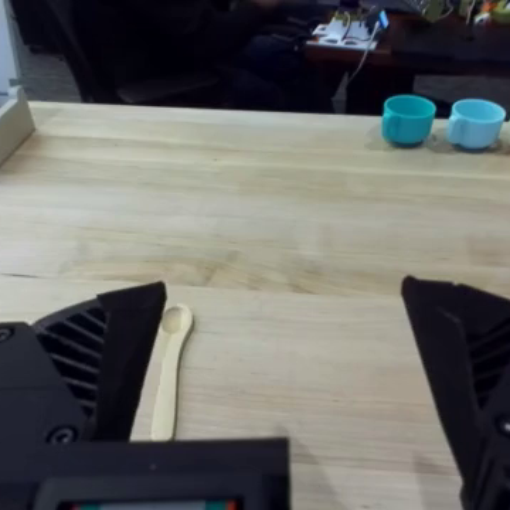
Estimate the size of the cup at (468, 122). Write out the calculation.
Real size ~ 5.2 cm
Endpoints: (451, 118), (499, 130)
Size in the image = sqrt((499 - 451)**2 + (130 - 118)**2) = 49 px
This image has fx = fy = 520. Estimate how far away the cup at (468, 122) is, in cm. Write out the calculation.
Distance from the camera = focal length * real size / size in the image = 520 * 5.2 / 49 = 55.2 cm
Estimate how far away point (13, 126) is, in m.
0.564
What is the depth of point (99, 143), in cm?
58.3
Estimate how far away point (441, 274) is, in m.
0.418
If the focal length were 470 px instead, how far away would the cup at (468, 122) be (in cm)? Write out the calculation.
Distance from the camera = focal length * real size / size in the image = 470 * 5.2 / 49 = 49.9 cm
